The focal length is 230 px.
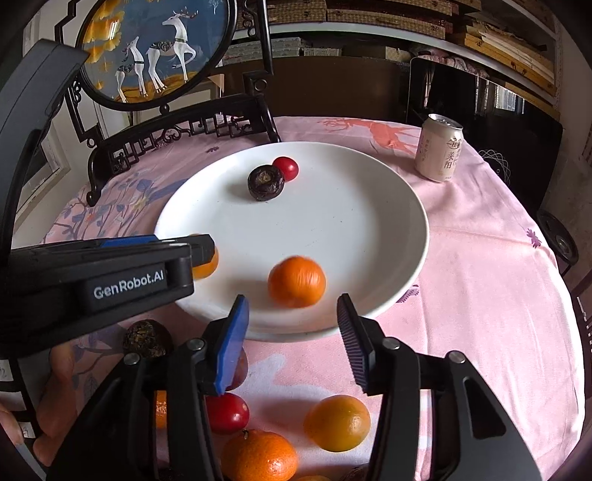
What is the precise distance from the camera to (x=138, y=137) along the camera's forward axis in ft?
1.076

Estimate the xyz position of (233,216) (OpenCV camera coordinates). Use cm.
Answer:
(-6.6, -2.5, 23.7)

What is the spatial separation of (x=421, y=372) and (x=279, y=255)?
0.153 m

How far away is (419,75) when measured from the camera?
2.128 ft

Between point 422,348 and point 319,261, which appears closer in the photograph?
point 422,348

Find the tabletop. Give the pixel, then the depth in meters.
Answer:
(485, 297), 0.155 meters

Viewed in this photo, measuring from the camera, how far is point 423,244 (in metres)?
0.160

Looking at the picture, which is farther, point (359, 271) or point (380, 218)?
point (380, 218)

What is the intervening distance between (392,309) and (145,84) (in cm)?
47.7

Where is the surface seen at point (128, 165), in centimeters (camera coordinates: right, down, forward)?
(-33.9, -15.3, 36.0)

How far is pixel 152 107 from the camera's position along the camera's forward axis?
0.982ft

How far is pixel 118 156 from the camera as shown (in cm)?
34.1

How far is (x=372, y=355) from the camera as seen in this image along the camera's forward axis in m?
0.071

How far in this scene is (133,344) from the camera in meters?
0.120

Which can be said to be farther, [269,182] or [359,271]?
[269,182]

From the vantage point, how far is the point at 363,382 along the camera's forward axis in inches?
2.64

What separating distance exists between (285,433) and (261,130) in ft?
1.441

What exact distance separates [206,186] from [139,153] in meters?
0.249
